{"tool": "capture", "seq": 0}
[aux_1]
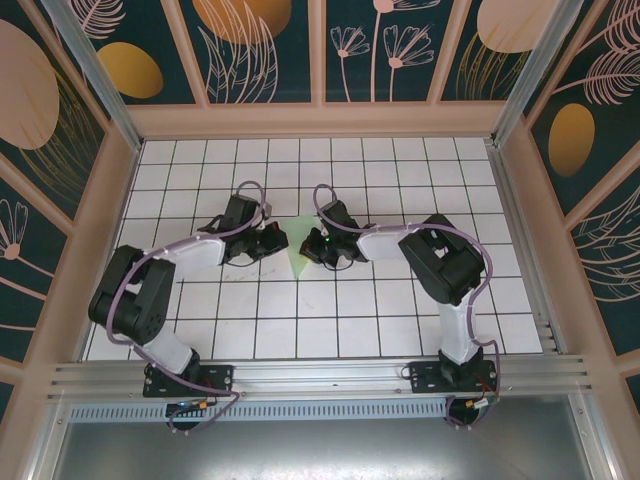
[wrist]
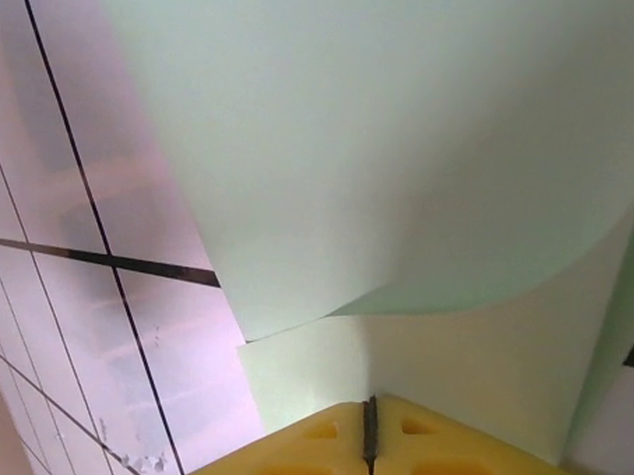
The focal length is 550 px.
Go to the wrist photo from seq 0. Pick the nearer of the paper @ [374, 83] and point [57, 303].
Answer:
The paper @ [374, 83].
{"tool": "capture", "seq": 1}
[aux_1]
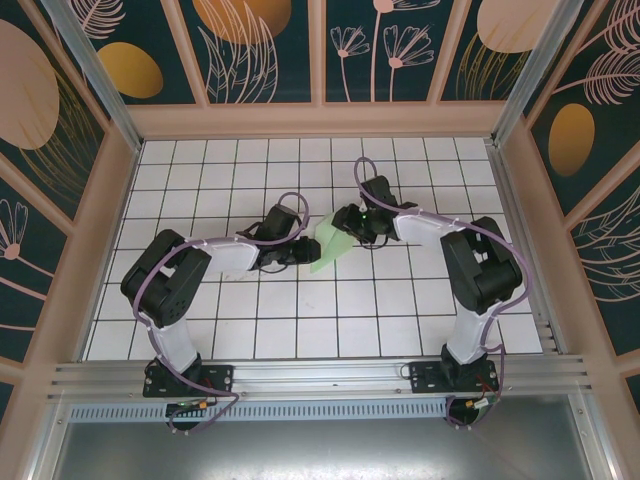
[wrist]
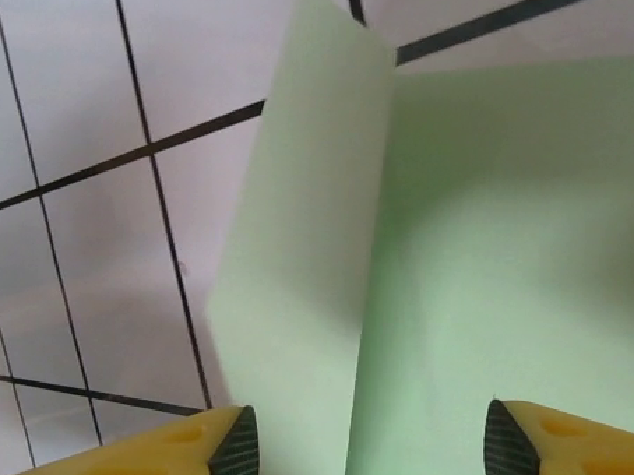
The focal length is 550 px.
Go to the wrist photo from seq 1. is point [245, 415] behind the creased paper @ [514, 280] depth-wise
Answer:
No.
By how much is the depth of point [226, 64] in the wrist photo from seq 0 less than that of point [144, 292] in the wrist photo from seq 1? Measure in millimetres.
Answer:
127 mm.
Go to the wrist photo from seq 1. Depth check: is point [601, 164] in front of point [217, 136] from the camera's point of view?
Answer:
Yes.
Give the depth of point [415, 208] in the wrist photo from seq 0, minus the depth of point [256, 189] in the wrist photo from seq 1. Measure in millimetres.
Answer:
-93 mm.
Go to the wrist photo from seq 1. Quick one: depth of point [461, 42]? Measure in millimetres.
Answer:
116 mm.
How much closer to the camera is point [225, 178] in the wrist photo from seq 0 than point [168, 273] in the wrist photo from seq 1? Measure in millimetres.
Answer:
100 mm.
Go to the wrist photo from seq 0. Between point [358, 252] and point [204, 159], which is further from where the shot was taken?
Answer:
Point [204, 159].
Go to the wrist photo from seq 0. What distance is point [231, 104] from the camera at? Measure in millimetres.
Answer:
98 mm.
